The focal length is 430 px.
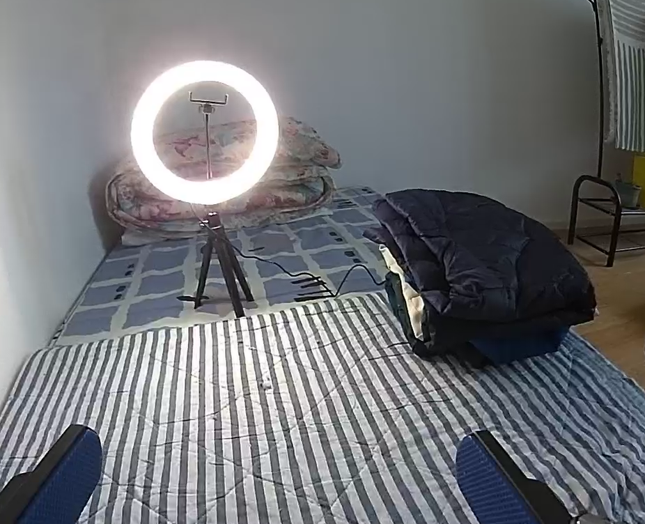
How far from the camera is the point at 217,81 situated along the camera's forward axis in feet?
2.135

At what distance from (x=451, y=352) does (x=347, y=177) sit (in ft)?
4.087

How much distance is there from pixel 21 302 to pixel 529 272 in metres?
0.805

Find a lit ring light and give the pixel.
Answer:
(202,131)

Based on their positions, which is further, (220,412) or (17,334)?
(17,334)

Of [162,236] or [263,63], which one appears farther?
[263,63]

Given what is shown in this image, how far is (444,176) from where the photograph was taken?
6.041 feet

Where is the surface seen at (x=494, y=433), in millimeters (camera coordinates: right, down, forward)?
(201, 187, 434)

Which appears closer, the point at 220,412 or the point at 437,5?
the point at 220,412

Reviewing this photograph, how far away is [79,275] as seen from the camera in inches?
36.27

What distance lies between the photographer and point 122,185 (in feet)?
3.582

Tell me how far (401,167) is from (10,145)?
1.479 m

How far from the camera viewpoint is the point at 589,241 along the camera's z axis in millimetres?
1969

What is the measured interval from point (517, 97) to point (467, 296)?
1707 mm

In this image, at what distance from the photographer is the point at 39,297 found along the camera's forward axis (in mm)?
694

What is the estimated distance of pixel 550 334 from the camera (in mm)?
537

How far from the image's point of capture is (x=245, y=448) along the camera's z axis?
435 millimetres

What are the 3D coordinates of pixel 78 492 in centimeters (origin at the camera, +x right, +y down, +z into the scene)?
(-5.7, 5.4, 7.9)

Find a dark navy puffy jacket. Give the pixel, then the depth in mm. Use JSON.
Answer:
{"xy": [486, 274], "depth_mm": 518}

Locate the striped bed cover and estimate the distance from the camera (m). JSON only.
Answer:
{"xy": [274, 427], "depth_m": 0.466}
